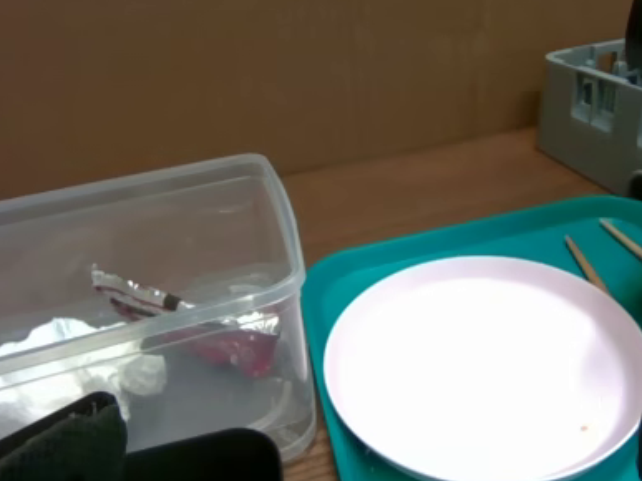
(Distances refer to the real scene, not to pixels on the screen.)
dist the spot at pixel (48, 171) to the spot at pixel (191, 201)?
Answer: 26.6 centimeters
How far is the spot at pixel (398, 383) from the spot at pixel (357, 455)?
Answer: 5.3 centimeters
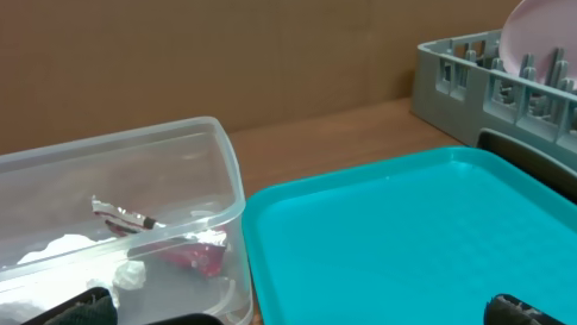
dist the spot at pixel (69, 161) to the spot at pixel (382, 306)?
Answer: 31.2 centimeters
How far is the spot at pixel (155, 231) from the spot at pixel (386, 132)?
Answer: 40.5 centimeters
